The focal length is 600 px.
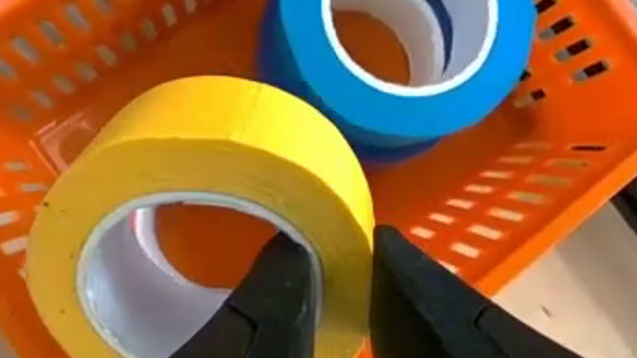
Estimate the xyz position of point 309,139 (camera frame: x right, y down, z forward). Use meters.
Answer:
(-0.002, -0.007, 0.101)

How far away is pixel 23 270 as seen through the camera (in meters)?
0.129

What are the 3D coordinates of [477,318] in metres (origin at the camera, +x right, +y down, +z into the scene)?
(0.019, 0.016, 0.074)

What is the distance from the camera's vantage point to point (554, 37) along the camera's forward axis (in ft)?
0.524

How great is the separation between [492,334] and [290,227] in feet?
0.125

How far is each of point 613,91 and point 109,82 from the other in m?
0.138

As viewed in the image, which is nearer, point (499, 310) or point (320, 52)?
point (499, 310)

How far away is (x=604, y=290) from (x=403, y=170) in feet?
0.256

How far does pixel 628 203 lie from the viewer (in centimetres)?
19.4

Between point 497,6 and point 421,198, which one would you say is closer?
point 497,6

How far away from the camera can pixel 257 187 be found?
0.095m

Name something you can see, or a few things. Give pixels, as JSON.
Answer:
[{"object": "yellow tape", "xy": [194, 214]}]

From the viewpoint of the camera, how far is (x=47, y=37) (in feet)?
0.451

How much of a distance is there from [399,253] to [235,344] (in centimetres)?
3.7

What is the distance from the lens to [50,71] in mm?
150

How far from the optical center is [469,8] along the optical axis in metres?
0.148

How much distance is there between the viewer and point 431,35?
0.166 meters

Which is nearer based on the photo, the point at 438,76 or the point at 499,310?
the point at 499,310
